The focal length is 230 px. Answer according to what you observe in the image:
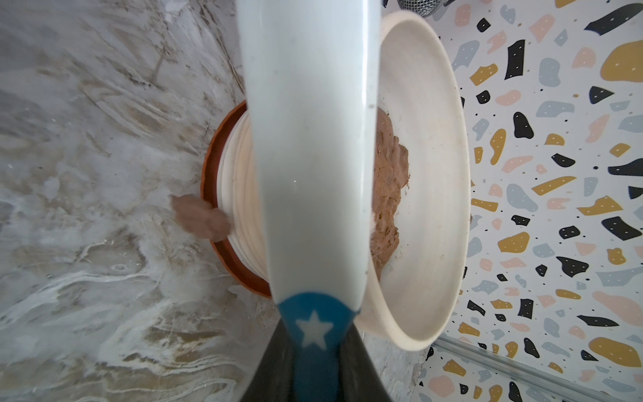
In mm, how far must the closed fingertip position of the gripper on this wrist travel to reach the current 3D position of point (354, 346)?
27

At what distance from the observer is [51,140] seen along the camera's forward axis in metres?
0.146

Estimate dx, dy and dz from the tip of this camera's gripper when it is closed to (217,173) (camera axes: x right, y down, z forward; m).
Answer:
(-0.083, -0.071, 0.093)

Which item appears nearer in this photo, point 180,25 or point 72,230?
point 72,230

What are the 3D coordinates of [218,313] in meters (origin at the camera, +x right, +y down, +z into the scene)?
(-0.096, 0.103, 0.219)

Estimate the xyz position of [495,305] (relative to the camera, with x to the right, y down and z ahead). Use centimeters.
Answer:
(44.8, 24.7, 56.3)

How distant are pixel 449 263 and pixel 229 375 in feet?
0.799

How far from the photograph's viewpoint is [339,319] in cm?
6.9

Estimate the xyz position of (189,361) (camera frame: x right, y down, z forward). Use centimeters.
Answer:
(-11.4, 13.5, 20.1)

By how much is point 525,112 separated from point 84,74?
0.598m

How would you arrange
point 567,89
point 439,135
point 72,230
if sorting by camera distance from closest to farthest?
point 72,230 → point 439,135 → point 567,89

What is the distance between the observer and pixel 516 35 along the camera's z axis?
378 mm

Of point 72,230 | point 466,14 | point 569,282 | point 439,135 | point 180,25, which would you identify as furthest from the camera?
point 569,282

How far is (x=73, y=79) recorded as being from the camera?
0.154 metres

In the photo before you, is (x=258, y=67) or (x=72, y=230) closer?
(x=258, y=67)

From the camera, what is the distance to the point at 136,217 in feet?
0.580

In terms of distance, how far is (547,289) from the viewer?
483 mm

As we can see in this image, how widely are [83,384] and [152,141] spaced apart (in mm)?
168

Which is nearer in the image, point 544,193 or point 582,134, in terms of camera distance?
point 582,134

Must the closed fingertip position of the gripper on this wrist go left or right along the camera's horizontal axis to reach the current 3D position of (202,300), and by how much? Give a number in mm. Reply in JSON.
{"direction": "left", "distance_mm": 107}

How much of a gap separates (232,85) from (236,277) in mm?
179

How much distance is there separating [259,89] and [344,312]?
2.48 inches

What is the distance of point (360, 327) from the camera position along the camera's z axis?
0.138 metres

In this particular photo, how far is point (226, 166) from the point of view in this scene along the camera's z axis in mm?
181

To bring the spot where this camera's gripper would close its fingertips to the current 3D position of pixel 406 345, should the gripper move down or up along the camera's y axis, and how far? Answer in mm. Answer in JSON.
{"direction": "down", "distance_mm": 27}

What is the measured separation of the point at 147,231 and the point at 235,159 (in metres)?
0.090

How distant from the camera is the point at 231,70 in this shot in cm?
23.2
